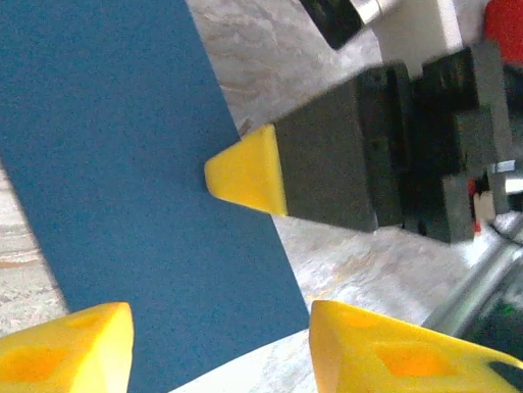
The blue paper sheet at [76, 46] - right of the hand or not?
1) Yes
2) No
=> 2
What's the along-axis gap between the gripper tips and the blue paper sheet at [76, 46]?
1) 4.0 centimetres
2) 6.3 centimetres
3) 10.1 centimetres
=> 3
